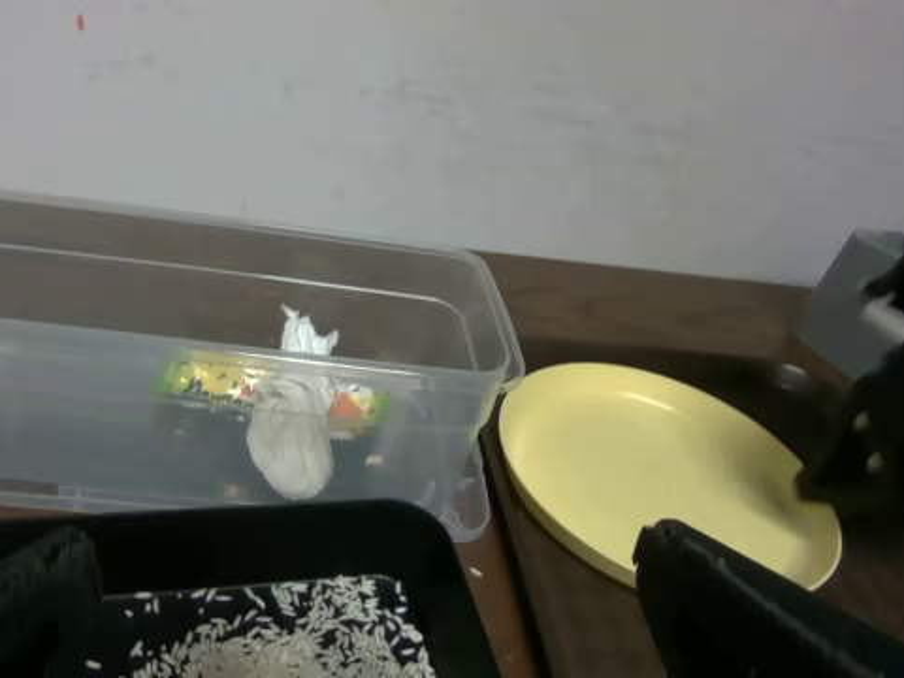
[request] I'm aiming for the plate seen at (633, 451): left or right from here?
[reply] right
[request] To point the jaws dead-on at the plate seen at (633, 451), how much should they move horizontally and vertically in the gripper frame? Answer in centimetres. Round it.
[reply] 17 cm right, then 16 cm down
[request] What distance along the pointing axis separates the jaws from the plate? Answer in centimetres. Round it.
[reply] 24 cm
